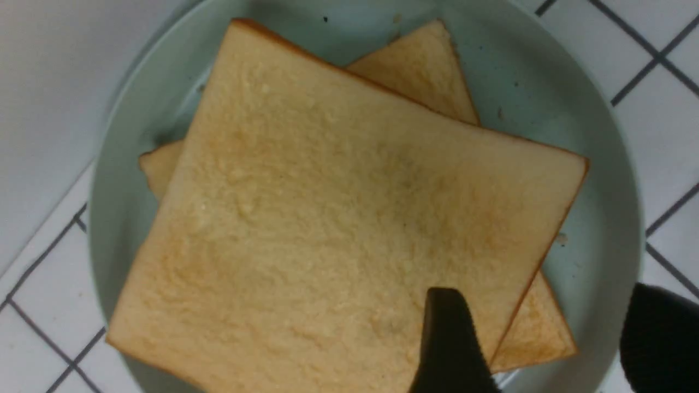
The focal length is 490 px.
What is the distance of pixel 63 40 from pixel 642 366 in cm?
19.3

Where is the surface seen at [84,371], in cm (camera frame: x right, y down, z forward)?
(-11.7, 7.4, 21.6)

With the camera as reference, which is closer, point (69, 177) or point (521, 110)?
point (521, 110)

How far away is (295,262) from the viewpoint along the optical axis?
0.17m

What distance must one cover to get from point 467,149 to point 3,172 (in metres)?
0.18

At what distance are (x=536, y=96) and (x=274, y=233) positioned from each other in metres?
0.10

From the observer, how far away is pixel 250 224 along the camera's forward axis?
6.57 inches

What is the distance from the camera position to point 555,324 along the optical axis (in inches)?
6.55

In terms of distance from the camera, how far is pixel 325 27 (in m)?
0.18

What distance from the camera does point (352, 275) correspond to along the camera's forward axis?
6.41 inches

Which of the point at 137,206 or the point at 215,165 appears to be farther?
the point at 137,206

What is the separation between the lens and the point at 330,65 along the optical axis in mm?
160

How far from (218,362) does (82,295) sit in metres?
0.09

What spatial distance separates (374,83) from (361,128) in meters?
0.02

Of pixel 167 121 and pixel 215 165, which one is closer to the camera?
pixel 215 165

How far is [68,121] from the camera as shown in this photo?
0.20 metres

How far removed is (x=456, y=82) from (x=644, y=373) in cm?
10.6

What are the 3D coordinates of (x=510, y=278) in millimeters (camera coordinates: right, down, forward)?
(50, 24, 157)

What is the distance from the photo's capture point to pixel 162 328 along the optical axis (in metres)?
0.17

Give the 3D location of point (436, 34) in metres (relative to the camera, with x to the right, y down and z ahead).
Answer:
(0.029, -0.057, 0.169)

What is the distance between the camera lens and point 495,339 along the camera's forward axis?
0.16 meters
